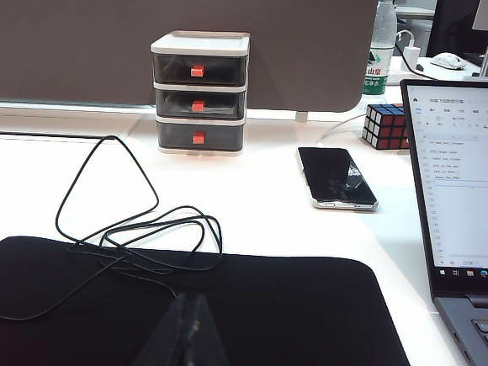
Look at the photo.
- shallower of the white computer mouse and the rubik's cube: The rubik's cube
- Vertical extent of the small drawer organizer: 157 millimetres
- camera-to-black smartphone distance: 495 millimetres
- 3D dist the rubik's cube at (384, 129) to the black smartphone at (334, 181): 171 millimetres
